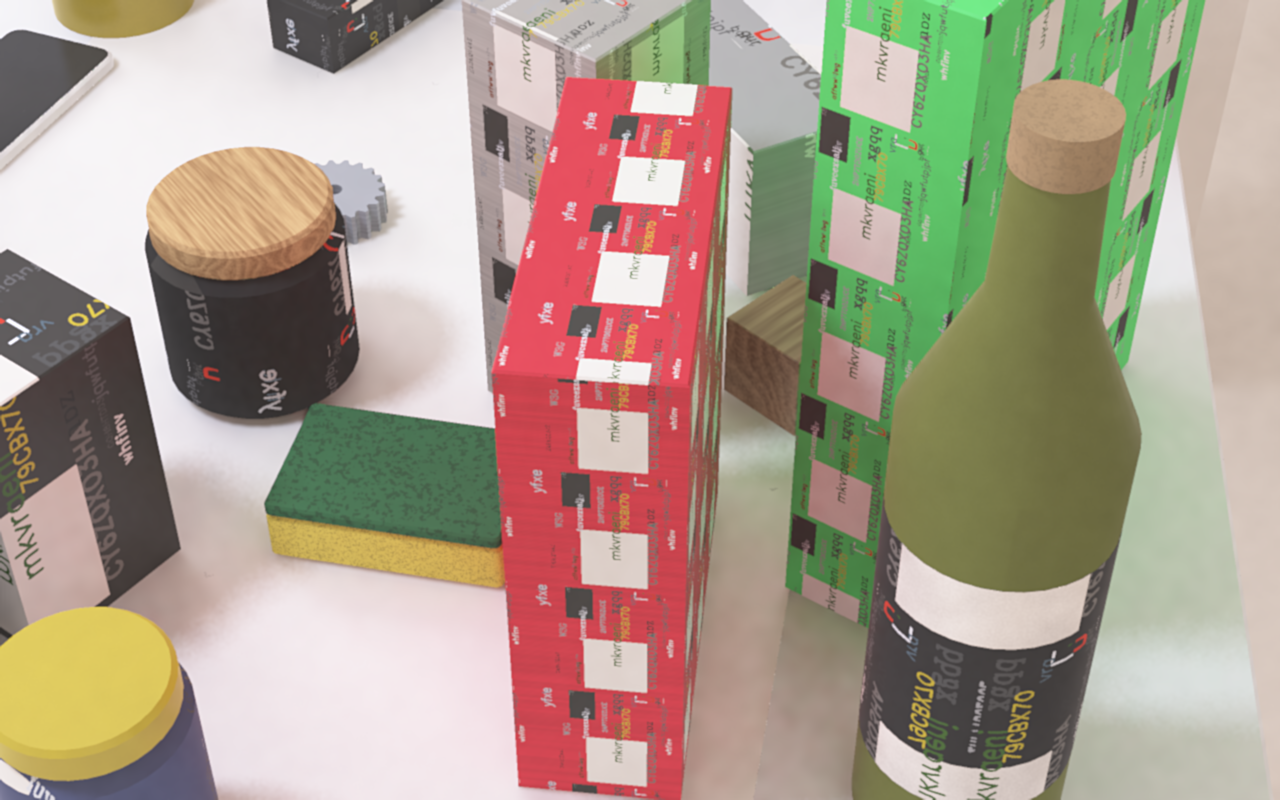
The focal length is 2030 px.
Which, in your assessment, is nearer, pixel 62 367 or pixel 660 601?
pixel 660 601

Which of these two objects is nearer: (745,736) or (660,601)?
(660,601)

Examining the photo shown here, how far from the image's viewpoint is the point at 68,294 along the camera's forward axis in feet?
2.515

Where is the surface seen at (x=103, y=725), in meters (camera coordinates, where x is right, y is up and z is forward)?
(-0.170, -0.103, 0.645)

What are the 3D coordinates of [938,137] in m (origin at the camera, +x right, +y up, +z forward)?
(0.095, 0.084, 0.647)

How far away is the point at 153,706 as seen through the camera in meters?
0.651

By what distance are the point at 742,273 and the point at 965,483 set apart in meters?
0.372

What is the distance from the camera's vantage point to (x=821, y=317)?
2.379 feet

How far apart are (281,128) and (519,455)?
0.485 meters

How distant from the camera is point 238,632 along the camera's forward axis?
31.84 inches

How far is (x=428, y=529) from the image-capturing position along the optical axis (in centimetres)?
81.0

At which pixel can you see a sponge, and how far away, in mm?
(390, 495), 824 mm

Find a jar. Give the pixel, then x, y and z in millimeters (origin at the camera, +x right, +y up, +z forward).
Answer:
(252, 282), at (-162, 49, 848)

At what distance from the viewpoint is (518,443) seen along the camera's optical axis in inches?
24.94

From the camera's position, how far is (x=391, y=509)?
2.684ft

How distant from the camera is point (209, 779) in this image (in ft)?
2.292

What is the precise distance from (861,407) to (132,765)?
283 mm

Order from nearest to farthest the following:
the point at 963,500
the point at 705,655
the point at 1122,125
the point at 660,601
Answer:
1. the point at 1122,125
2. the point at 963,500
3. the point at 660,601
4. the point at 705,655

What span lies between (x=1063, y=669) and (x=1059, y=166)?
0.617ft
